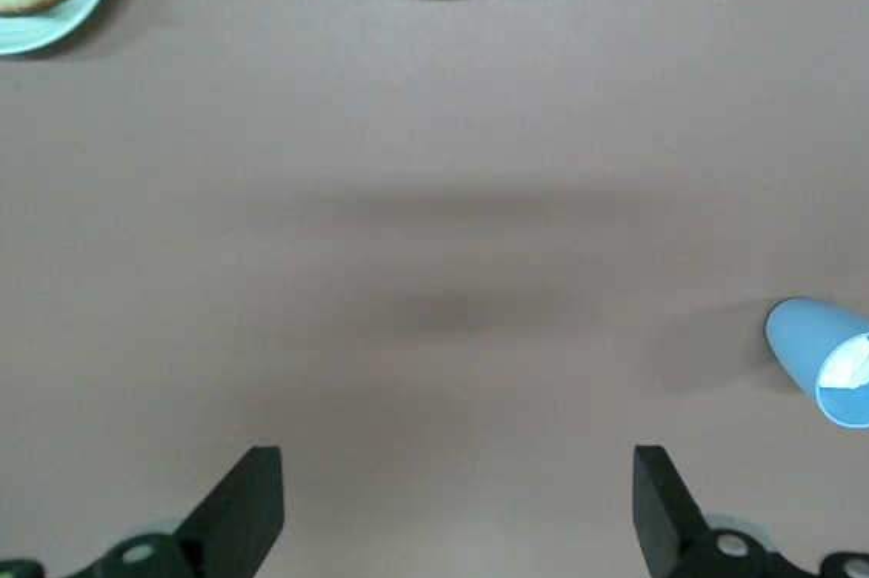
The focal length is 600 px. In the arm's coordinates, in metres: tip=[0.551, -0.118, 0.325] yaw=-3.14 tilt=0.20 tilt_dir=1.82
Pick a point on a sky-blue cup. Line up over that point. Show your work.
Sky-blue cup: at (808, 331)
Where the gripper would land: (462, 194)
Gap right in the picture ≈ 0.273 m
Gap up in the picture ≈ -0.107 m
Picture right, in the arm's axes = (cos(yaw), sin(yaw)) = (cos(-3.14), sin(-3.14)) = (-1.000, -0.002)
Picture up, in the arm's axes = (-sin(yaw), cos(yaw)) = (0.002, -1.000)
Move = gap right * picture right + gap up * picture up = 0.273 * (-1.000, -0.002) + (-0.107) * (0.002, -1.000) = (-0.273, 0.106) m
Target = tip + move = (0.551, -0.118) + (-0.273, 0.106) = (0.278, -0.012) m
Distance to move = sqrt((-0.273)^2 + 0.106^2) = 0.293 m
Lined up before the move (within 0.02 m)? 0.293 >= 0.02, so no
